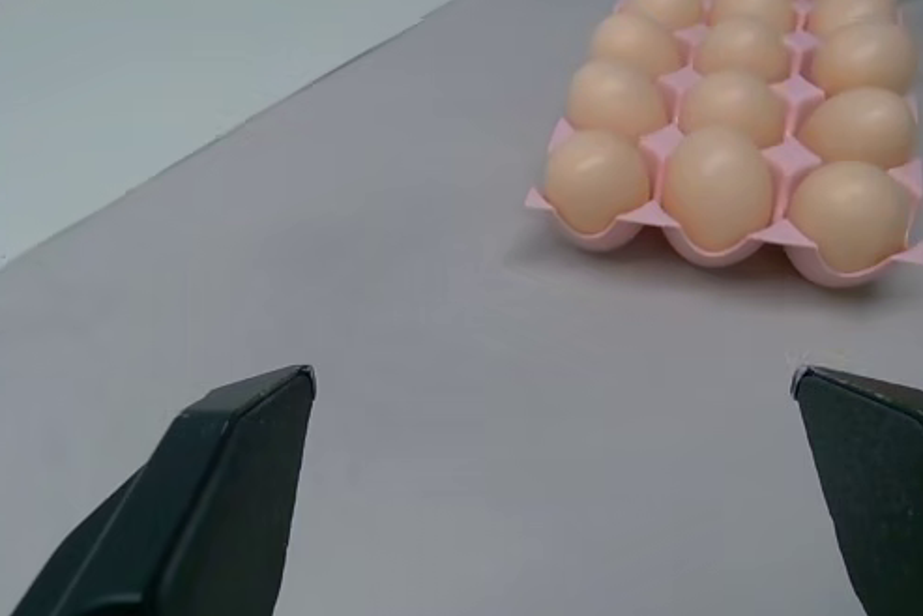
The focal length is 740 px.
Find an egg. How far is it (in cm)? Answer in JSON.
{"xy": [849, 206], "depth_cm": 24.5}
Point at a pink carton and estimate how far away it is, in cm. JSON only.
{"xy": [791, 160], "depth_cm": 25.7}
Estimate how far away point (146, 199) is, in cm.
32.2
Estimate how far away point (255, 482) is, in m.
0.08
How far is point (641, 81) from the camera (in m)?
0.29
